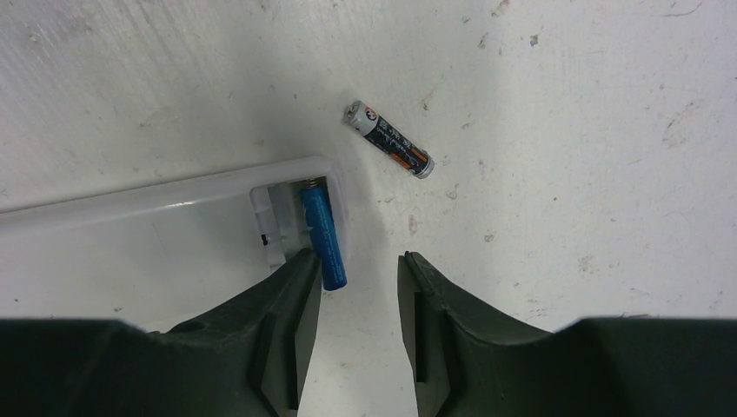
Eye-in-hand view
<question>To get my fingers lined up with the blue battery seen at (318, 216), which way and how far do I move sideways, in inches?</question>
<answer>Around 0.6in left.</answer>
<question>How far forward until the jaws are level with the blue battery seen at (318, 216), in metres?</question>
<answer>Around 0.008m forward.</answer>
